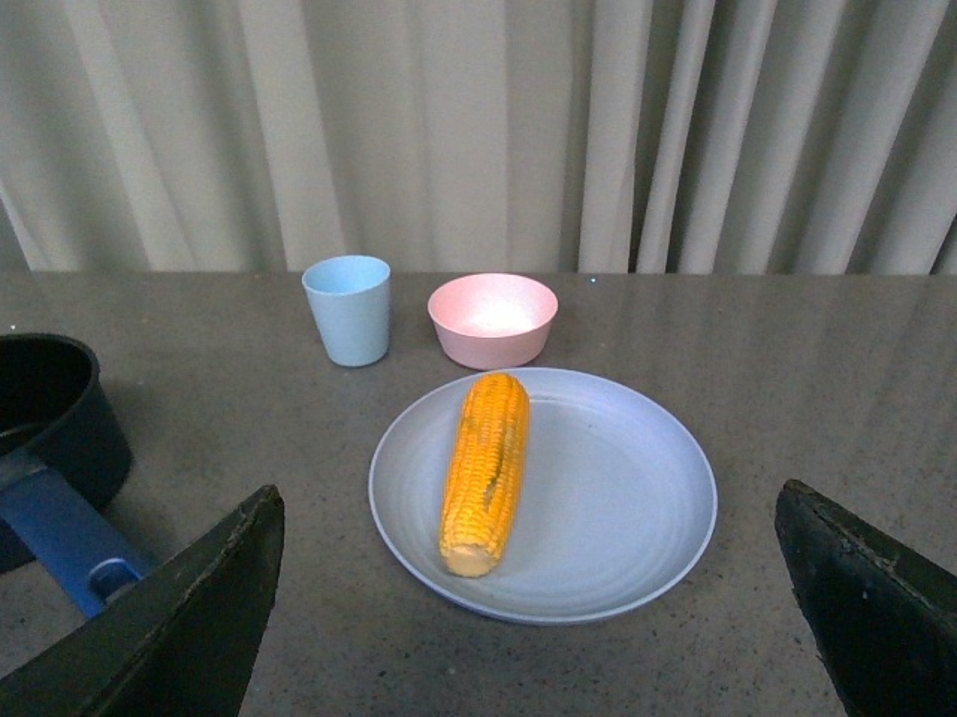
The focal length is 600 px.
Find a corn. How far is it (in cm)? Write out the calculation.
Pixel: (486, 466)
Edge pixels: (449, 469), (520, 481)
Size in pixels = √((520 − 449)² + (481 − 469)²) = 72 px
Actual size ≈ 4.5 cm
Depth = focal length × actual size ÷ size in pixels = 600 × 4.5 ÷ 72 = 37.5 cm
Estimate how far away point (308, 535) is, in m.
0.389
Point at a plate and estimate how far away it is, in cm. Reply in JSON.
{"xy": [616, 516], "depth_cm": 39.3}
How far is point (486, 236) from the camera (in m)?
0.698
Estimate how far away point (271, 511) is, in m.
0.093
